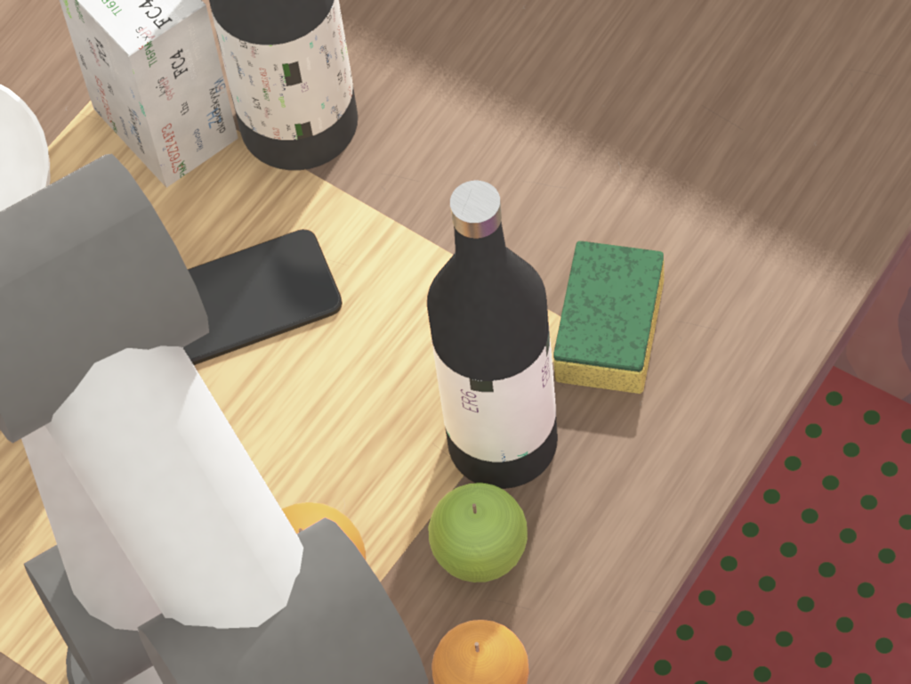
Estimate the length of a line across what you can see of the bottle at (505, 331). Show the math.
Real size ≈ 7.4 cm
Edge pixels: (432, 342), (548, 326)
Size in the image = √((548 − 432)² + (342 − 326)²) = 117 px
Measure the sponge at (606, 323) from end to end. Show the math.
Real size ≈ 10.2 cm
Edge pixels: (595, 387), (621, 246)
Size in the image = √((621 − 595)² + (387 − 246)²) = 143 px
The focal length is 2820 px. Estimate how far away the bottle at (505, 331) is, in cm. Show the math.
Depth = focal length × real size ÷ size in the image = 2820 × 7.4 ÷ 117 = 178.4 cm
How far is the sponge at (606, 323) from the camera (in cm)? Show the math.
Depth = focal length × real size ÷ size in the image = 2820 × 10.2 ÷ 143 = 201.1 cm
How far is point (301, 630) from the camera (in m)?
1.282
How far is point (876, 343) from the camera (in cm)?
269.6
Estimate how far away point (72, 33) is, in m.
2.013
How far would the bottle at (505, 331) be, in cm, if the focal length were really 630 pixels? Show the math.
Depth = focal length × real size ÷ size in the image = 630 × 7.4 ÷ 117 = 39.8 cm
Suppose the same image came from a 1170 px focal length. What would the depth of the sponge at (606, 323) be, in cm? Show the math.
Depth = focal length × real size ÷ size in the image = 1170 × 10.2 ÷ 143 = 83.5 cm
